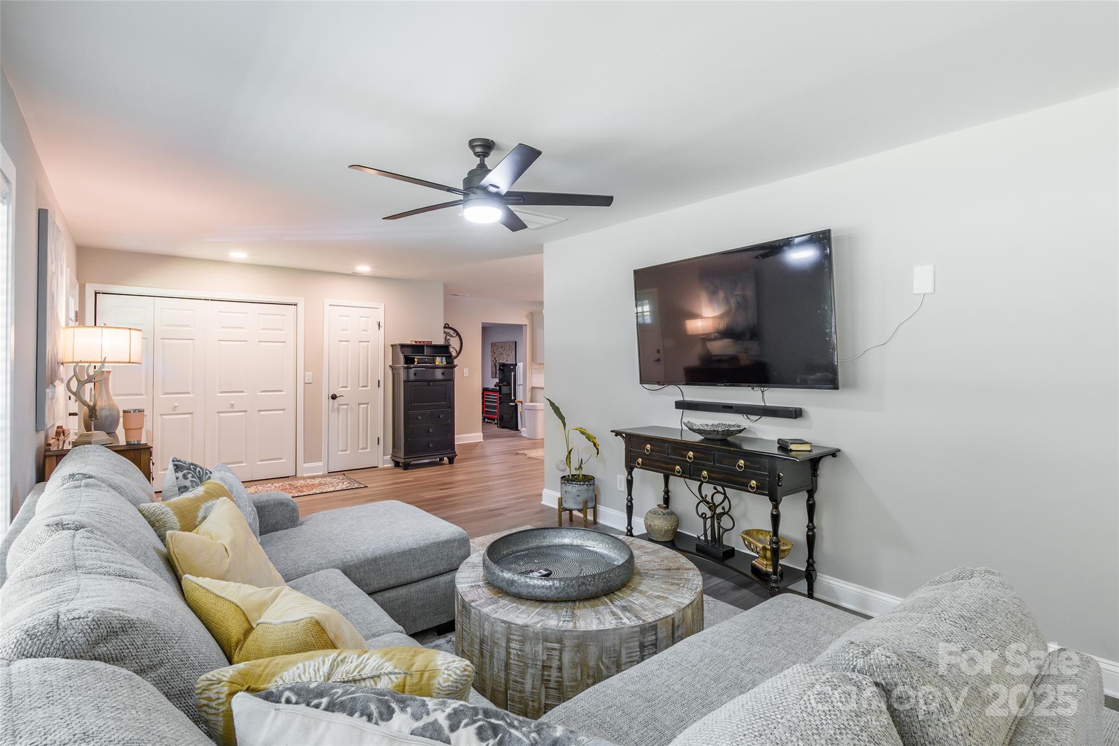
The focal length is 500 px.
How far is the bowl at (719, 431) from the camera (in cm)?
321.4
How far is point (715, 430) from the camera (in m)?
3.16
